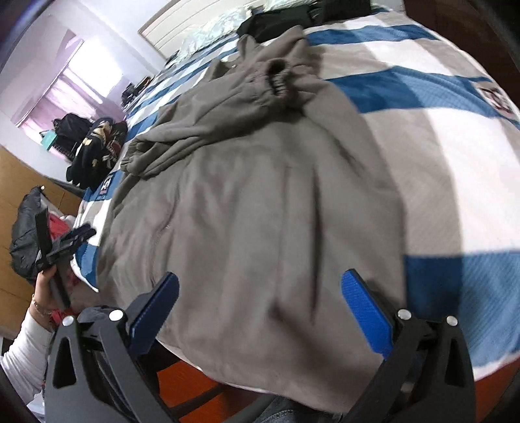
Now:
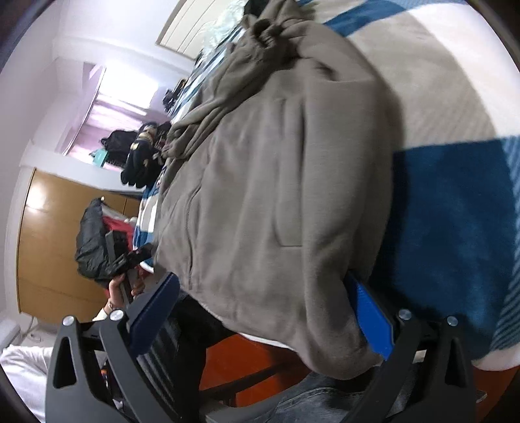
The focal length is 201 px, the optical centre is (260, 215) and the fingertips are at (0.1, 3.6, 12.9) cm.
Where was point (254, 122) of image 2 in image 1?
[245, 177]
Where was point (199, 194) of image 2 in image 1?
[169, 239]
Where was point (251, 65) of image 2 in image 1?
[253, 107]
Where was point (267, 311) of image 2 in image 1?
[259, 369]
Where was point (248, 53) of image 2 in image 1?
[256, 94]
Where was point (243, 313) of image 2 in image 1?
[233, 369]
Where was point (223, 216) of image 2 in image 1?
[205, 274]
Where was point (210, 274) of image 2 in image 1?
[189, 332]
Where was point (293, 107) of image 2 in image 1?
[302, 184]
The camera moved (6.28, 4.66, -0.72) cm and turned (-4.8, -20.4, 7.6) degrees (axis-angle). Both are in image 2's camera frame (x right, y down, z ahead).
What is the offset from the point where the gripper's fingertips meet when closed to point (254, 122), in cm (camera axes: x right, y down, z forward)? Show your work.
Match in image 1: (245, 177)
Lens distortion: small
Without the rotation = (245, 177) rotated by (4.8, 20.4, -7.6) degrees = (312, 155)
Parallax in x = 312 − 254 = 58 px
Pixels from centre = 312 − 260 = 52 px
Depth = (focal length × move right − pixels from centre × move ahead) ÷ parallax = (201 × 6.28 − 52 × (-0.72)) ÷ 58 = (1262.28 − (-37.44)) ÷ 58 = 1299.72 ÷ 58 = 22.4 cm
Right of the camera ≈ -0.7 cm
Down from the camera ≈ -11.2 cm
Offset = (right, down, depth) − fingertips = (-0.7, -11.2, 22.4) − (0.1, 3.6, 12.9) = (-0.8, -14.8, 9.5) cm
Is that point where the fingertips would close? no
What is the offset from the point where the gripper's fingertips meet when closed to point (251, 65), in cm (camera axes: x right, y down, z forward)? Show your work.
Match in image 1: (253, 107)
Lens distortion: large, but it has little effect on this depth
Without the rotation = (253, 107) rotated by (4.8, 20.4, -7.6) degrees = (311, 76)
Parallax in x = 311 − 251 = 60 px
Pixels from centre = 311 − 260 = 51 px
Depth = (focal length × move right − pixels from centre × move ahead) ÷ parallax = (201 × 6.28 − 51 × (-0.72)) ÷ 60 = (1262.28 − (-36.72)) ÷ 60 = 1299 ÷ 60 = 21.6 cm
Right of the camera ≈ -1.3 cm
Down from the camera ≈ -20.5 cm
Offset = (right, down, depth) − fingertips = (-1.3, -20.5, 21.6) − (0.1, 3.6, 12.9) = (-1.4, -24.1, 8.7) cm
Is that point where the fingertips would close? no
